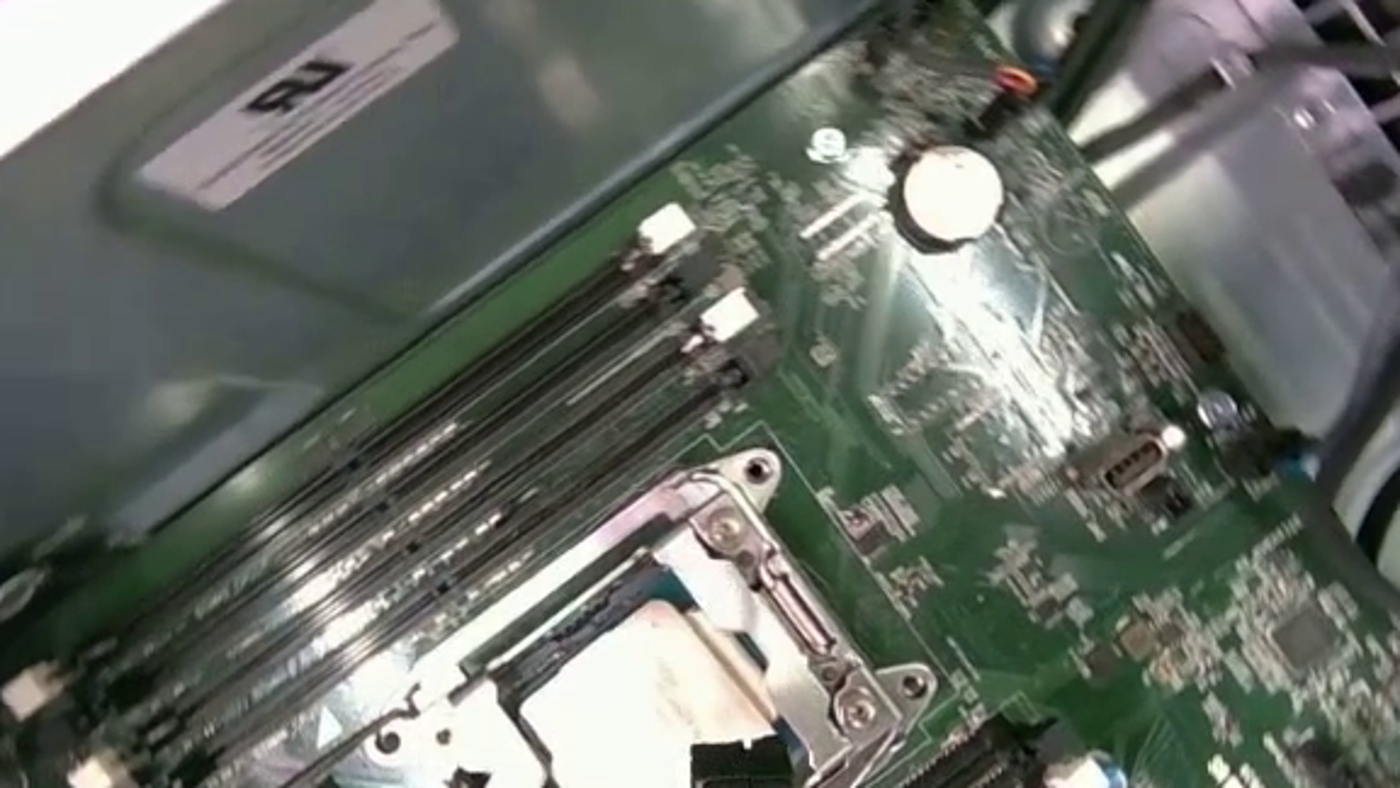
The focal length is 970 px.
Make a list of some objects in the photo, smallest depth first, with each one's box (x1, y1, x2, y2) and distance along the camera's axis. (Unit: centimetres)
- black RAM slot: [90, 306, 661, 715]; 19.3 cm
- black cable: [1079, 68, 1227, 163]; 22.2 cm

